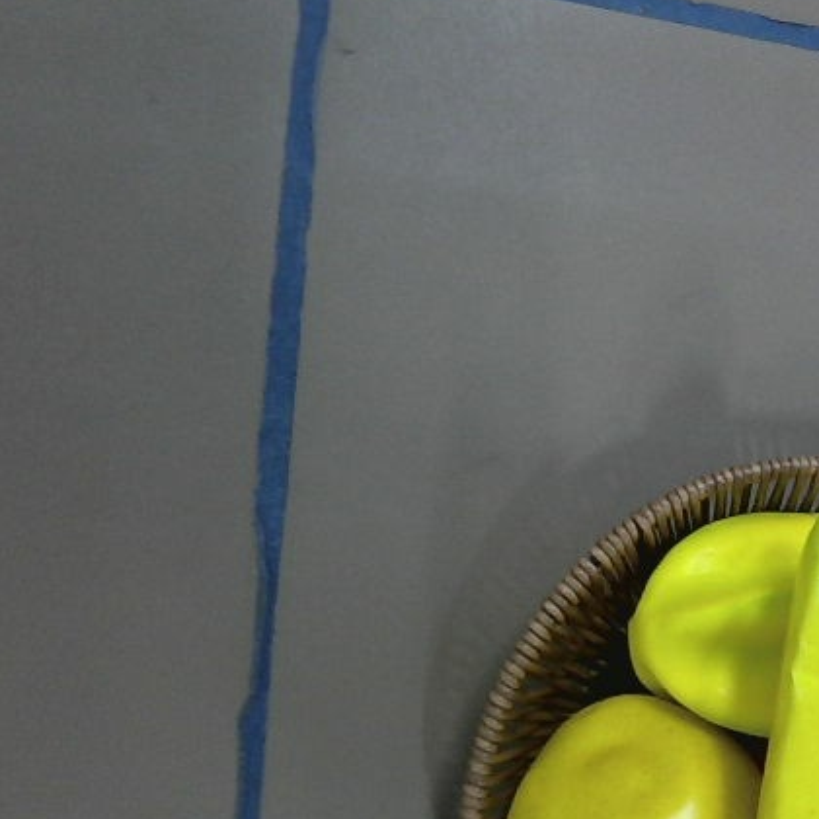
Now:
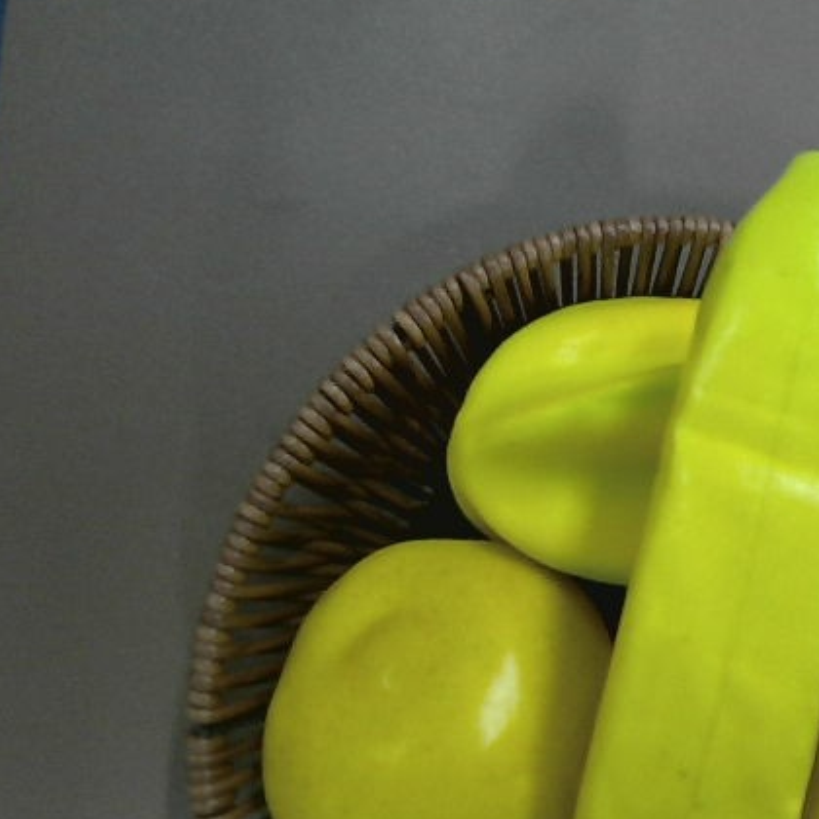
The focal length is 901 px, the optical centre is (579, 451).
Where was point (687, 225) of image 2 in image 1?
[793, 464]
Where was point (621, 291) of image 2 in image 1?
[743, 509]
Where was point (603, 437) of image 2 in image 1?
[751, 636]
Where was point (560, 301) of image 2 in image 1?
[701, 521]
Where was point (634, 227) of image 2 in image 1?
[755, 469]
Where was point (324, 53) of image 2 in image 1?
[513, 345]
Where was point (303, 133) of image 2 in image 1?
[501, 404]
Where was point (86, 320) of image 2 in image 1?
[358, 555]
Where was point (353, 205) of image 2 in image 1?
[538, 452]
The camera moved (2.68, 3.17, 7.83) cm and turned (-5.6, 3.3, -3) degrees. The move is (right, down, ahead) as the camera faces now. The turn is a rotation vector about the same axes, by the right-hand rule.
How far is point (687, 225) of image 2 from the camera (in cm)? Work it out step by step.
Match in image 1: (793, 464)
Lens distortion: small
Without the rotation = (793, 464) rotated by (5.6, -3.3, 3) degrees = (741, 386)
Shift in y = 386 - 225 = 161 px
Pixels from centre = 386 - 451 = -65 px
Depth = (focal length · move down - pixels from centre · move ahead) / shift = (901 · 3.17 - (-65) · 7.83) / 161 = (2856.17 - (-508.95)) / 161 = 3365.12 / 161 = 20.9 cm
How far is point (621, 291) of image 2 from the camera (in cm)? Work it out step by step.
Match in image 1: (743, 509)
Lens distortion: small
Without the rotation = (743, 509) rotated by (5.6, -3.3, 3) degrees = (689, 428)
Shift in y = 428 - 291 = 137 px
Pixels from centre = 428 - 451 = -23 px
Depth = (focal length · move down - pixels from centre · move ahead) / shift = (901 · 3.17 - (-23) · 7.83) / 137 = (2856.17 - (-180.09)) / 137 = 3036.26 / 137 = 22.2 cm
